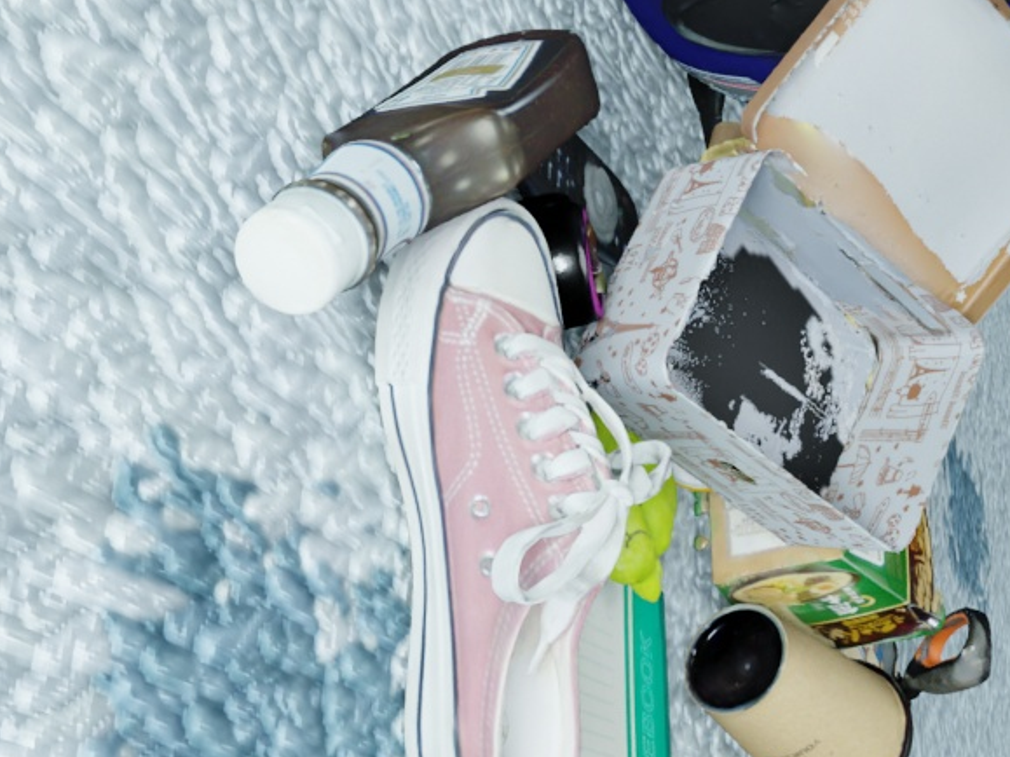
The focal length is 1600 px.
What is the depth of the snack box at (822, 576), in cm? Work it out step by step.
Opposite edges: (711, 565), (935, 584)
True size: about 12.7 cm
Size in the image = sqrt((935 - 711)^2 + (584 - 565)^2) = 225 px
Depth = focal length * true size / size in the image = 1600 * 12.7 / 225 = 90.3 cm
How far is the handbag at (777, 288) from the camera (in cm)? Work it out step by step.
Opposite edges: (780, 152), (780, 465)
True size: about 18.2 cm
Size in the image = 465 - 152 = 313 px
Depth = focal length * true size / size in the image = 1600 * 18.2 / 313 = 93.0 cm
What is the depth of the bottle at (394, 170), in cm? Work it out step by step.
Opposite edges: (242, 283), (585, 50)
True size: about 14.9 cm
Size in the image = sqrt((585 - 242)^2 + (283 - 50)^2) = 415 px
Depth = focal length * true size / size in the image = 1600 * 14.9 / 415 = 57.4 cm
